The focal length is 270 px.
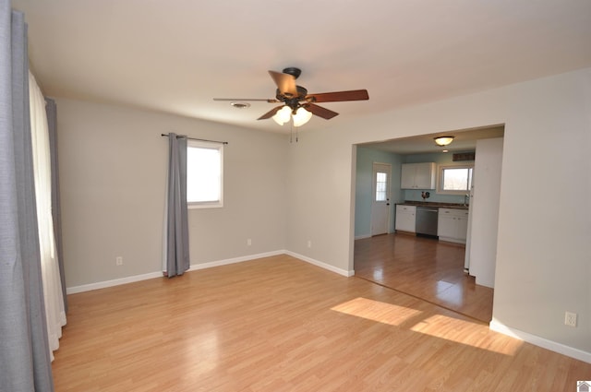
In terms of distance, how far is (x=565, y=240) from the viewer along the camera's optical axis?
2.37m

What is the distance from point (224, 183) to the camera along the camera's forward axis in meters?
4.79

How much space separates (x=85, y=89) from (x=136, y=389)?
3101 mm

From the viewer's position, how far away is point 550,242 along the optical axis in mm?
2447

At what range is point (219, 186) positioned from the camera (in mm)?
4781

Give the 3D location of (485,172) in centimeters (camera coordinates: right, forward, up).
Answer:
(282, 396, 34)

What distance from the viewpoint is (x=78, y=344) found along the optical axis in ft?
7.97

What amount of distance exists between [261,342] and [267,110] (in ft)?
9.27

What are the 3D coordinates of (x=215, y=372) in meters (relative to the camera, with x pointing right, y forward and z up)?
(-0.63, 2.12, -1.40)

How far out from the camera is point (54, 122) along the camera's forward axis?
9.53 feet

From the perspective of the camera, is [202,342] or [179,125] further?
[179,125]

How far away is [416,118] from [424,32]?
1774mm

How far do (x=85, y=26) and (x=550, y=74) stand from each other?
147 inches

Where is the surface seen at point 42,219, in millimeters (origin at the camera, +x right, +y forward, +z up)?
(-2171, 2293, -198)

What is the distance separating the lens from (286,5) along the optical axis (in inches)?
60.2

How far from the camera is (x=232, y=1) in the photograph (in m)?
1.51

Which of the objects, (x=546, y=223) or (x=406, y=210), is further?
(x=406, y=210)

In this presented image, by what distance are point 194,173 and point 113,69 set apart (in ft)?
7.20

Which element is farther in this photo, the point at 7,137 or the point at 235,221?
the point at 235,221

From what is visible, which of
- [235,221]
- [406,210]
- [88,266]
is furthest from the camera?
[406,210]

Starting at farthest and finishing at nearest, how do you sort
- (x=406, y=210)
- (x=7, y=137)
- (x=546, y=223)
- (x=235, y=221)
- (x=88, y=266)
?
(x=406, y=210), (x=235, y=221), (x=88, y=266), (x=546, y=223), (x=7, y=137)

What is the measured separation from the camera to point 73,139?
3449 mm

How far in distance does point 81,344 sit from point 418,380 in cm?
292
